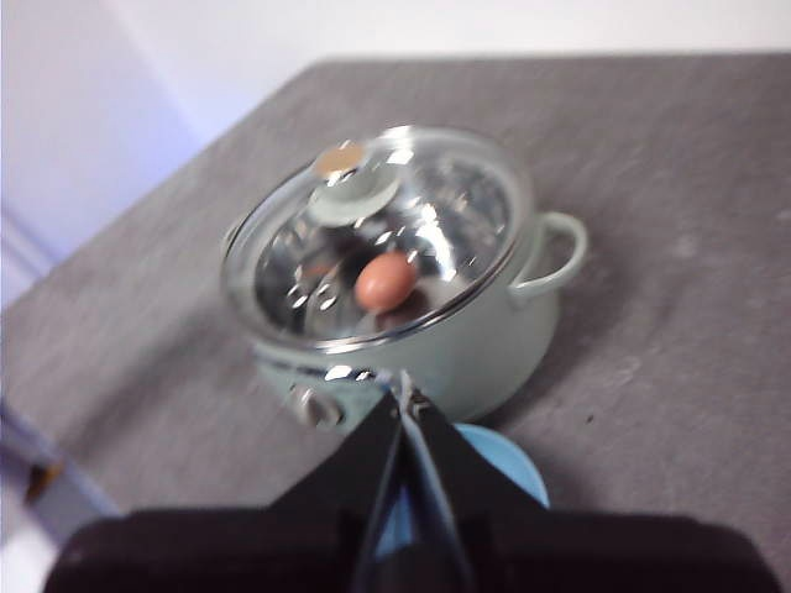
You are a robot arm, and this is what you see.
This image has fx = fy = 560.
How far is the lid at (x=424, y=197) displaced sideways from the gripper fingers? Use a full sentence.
I need to move sideways to line up with the lid, and the move is 17 millimeters right.
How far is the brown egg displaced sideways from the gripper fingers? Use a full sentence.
I need to move sideways to line up with the brown egg, and the move is 14 millimeters left.
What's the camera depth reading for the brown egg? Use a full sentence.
The brown egg appears at a camera distance of 445 millimeters.
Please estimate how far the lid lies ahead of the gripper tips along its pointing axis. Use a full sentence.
Ignoring sideways offset, the lid is ahead of the fingertips along the approach axis by 357 millimeters.
